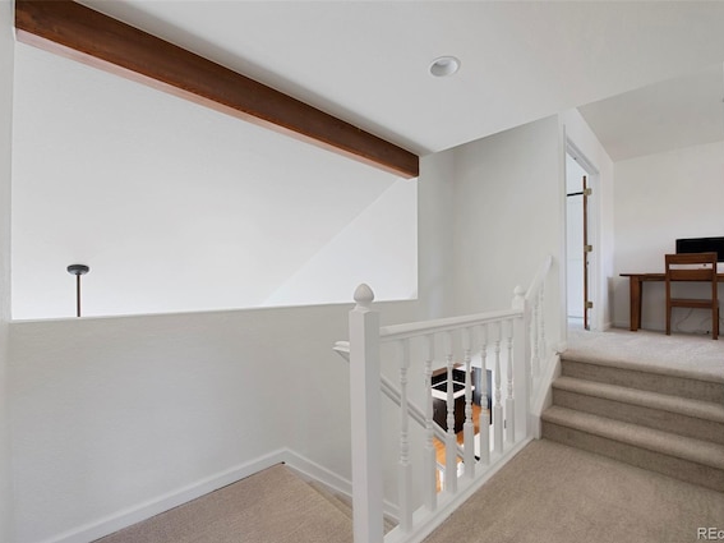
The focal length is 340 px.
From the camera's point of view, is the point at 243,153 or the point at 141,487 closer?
the point at 141,487

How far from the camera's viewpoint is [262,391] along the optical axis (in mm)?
2041

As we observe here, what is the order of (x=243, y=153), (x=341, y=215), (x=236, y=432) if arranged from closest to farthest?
(x=236, y=432) < (x=243, y=153) < (x=341, y=215)

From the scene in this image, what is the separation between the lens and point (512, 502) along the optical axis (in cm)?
157

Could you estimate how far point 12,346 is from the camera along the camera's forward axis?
1.35 meters

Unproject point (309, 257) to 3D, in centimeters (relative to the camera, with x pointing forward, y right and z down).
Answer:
(370, -56, -15)

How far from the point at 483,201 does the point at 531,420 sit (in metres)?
2.10

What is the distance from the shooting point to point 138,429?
5.34 ft

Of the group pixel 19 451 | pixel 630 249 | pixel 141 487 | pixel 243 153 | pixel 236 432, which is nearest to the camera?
pixel 19 451

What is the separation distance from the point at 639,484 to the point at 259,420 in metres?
2.05

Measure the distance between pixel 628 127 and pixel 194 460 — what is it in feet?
15.5

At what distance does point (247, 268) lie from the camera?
340 centimetres

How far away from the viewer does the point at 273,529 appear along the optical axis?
5.07 feet

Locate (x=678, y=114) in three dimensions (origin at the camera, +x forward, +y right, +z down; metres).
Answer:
(3.17, 3.04, -1.51)

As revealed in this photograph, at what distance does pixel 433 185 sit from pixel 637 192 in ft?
9.61

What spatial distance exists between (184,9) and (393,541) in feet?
7.49

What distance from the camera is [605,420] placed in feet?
6.83

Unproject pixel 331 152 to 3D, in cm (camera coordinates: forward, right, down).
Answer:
(255, -22, -89)

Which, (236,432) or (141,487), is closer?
(141,487)

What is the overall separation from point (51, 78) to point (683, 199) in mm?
5716

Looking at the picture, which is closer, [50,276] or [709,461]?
[709,461]

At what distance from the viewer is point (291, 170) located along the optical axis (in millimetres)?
2604

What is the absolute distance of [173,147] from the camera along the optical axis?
6.85ft
